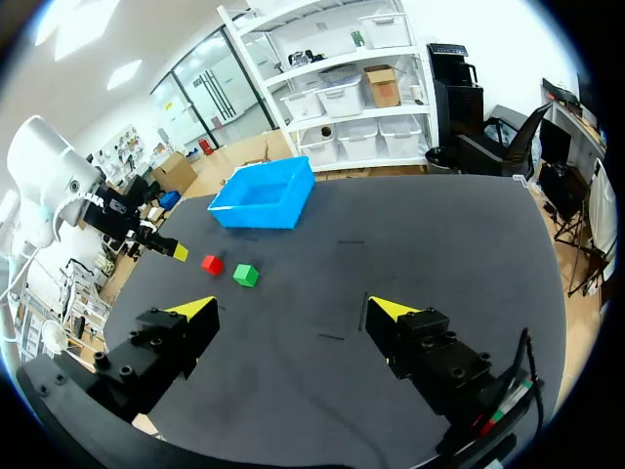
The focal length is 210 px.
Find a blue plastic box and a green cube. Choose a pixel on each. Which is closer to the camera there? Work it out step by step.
Blue plastic box: pixel (264, 195), depth ≈ 54.4 cm
Green cube: pixel (246, 274), depth ≈ 34.3 cm
Compare the depths: 34.3 < 54.4
Answer: green cube
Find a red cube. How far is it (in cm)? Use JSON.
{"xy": [211, 264], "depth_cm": 40.2}
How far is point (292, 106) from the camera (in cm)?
135.6
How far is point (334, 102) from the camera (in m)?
1.139
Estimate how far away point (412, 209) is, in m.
0.333
